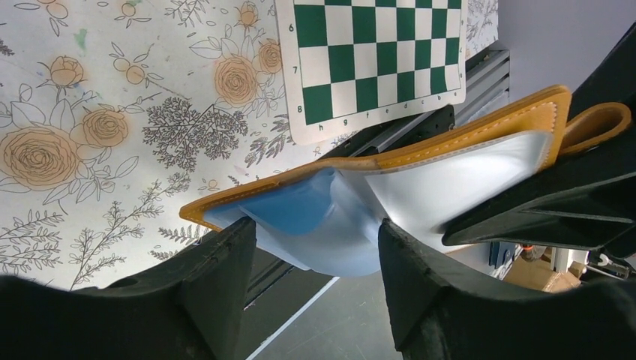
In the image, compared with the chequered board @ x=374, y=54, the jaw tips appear lower.
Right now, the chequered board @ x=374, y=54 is 285 mm from the gripper tips.
